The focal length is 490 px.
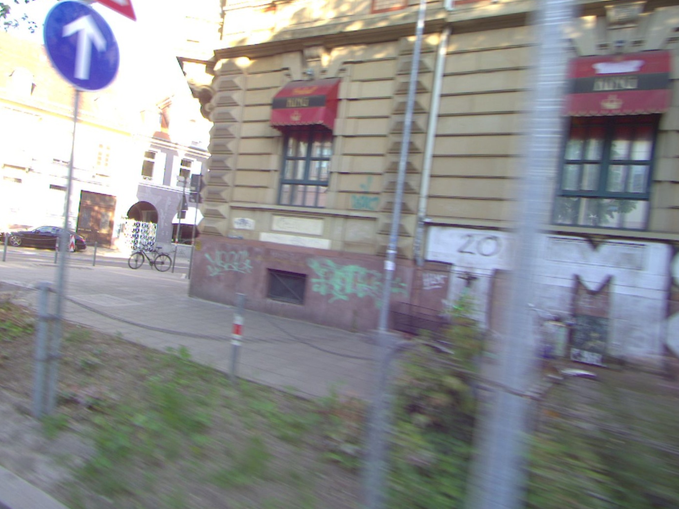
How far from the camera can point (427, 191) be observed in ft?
26.5

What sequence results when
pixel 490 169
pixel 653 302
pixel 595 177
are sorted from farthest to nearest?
1. pixel 490 169
2. pixel 595 177
3. pixel 653 302

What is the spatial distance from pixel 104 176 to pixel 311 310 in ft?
96.7

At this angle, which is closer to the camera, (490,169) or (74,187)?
(490,169)

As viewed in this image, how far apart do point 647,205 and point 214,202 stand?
733 cm

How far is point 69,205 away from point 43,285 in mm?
25857

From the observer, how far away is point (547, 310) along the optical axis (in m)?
1.96

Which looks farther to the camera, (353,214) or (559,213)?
(353,214)

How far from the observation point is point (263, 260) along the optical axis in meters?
9.18

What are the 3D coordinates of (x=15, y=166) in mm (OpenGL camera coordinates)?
(-20479, 5348, -28909)

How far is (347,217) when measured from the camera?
870 cm

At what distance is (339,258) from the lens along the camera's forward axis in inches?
335

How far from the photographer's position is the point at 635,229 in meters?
6.96

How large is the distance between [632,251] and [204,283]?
7.30 metres

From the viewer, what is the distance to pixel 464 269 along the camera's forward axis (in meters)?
7.77

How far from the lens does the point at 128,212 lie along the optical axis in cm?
3799

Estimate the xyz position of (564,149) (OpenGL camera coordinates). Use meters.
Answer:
(0.89, 0.40, -2.03)

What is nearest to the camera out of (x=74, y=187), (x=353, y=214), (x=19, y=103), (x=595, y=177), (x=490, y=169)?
(x=595, y=177)

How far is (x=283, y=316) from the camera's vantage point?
891 centimetres

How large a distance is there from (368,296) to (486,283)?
73.9 inches

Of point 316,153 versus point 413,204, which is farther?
point 316,153

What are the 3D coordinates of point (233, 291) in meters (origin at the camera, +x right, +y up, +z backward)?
(-2.11, -0.71, -9.44)

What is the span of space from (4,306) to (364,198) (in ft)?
18.5
